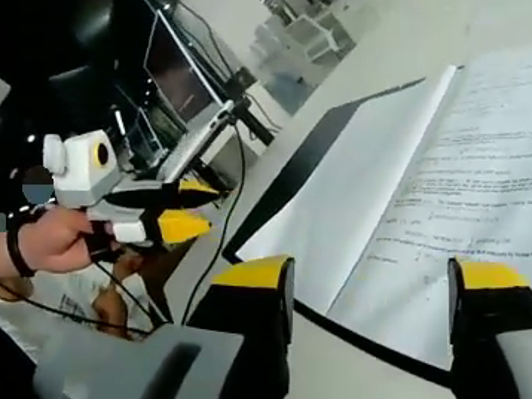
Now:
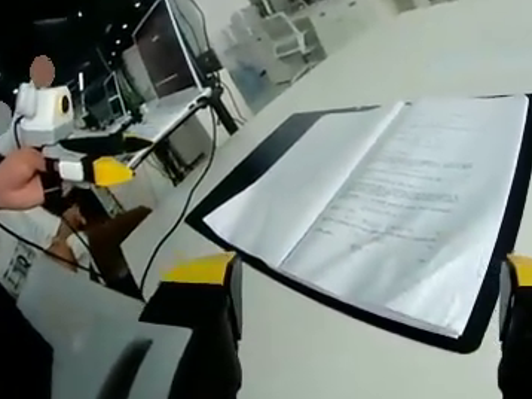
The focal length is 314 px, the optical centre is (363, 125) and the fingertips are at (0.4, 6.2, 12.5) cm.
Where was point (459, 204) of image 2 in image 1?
out of view
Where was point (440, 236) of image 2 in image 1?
out of view
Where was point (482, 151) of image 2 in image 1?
out of view
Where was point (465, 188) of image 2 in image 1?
out of view
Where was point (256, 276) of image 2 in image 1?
[303, 323]
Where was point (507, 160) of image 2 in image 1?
out of view
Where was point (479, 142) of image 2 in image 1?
out of view
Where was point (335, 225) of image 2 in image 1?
[396, 248]
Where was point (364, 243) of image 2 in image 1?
[441, 272]
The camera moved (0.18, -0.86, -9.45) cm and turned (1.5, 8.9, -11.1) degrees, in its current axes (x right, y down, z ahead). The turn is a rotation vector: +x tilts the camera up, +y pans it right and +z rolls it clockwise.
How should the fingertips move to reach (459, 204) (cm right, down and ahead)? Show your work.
In image 1: out of view, so can't triangulate
Estimated depth ≈ 26.1 cm
Right of the camera ≈ 8.4 cm
Down from the camera ≈ 6.9 cm
From the fingertips = (right, down, depth) − fingertips = (8.4, 6.9, 26.1) − (0.4, 6.2, 12.5) = (8.0, 0.7, 13.6) cm
Between the fingers? no
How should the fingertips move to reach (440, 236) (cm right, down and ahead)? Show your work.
In image 1: out of view, so can't triangulate
Estimated depth ≈ 23.9 cm
Right of the camera ≈ 6.2 cm
Down from the camera ≈ 9.0 cm
From the fingertips = (right, down, depth) − fingertips = (6.2, 9.0, 23.9) − (0.4, 6.2, 12.5) = (5.8, 2.8, 11.4) cm
Between the fingers? no
